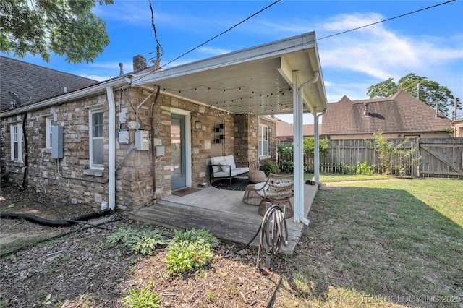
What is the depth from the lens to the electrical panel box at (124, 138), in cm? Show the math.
Edge pixels: (123, 129), (123, 144)
True size across the line of sight ≈ 28.2 cm
Apparent size = 144 − 129 = 15 px
Focal length ≈ 210 px
Distance = focal length × true size / apparent size = 210 × 28.2 / 15 = 394.8 cm
